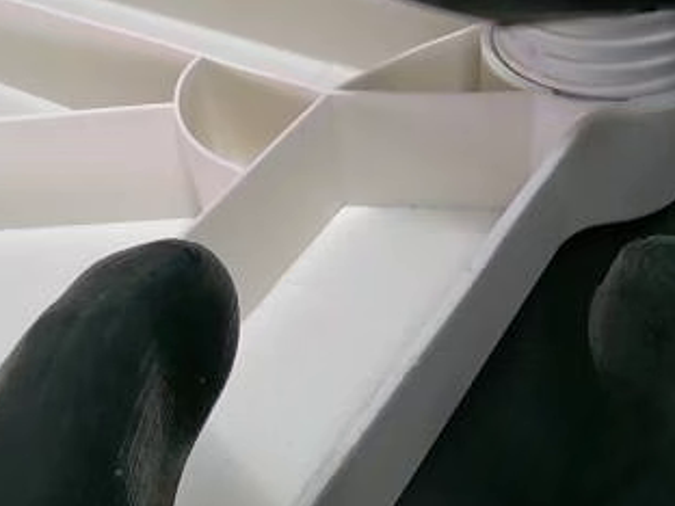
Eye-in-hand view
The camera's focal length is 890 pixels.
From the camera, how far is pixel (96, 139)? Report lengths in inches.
7.1 inches
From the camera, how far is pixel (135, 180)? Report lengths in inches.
7.3 inches
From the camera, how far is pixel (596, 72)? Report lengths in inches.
6.4 inches
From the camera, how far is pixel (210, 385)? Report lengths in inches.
3.7 inches
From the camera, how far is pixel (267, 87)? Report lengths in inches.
7.4 inches
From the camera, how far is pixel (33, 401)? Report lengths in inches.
2.6 inches
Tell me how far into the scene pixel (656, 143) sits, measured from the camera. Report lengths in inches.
6.7 inches
